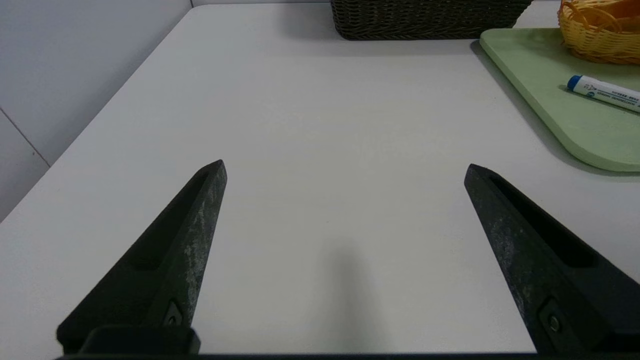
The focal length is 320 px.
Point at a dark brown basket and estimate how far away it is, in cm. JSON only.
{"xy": [367, 19], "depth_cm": 40.6}
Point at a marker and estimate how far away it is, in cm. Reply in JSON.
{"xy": [585, 85], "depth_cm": 31.4}
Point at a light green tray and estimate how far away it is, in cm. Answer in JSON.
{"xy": [594, 128], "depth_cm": 28.2}
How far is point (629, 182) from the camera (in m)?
0.24
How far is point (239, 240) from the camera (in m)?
0.21
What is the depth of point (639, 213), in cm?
21.7
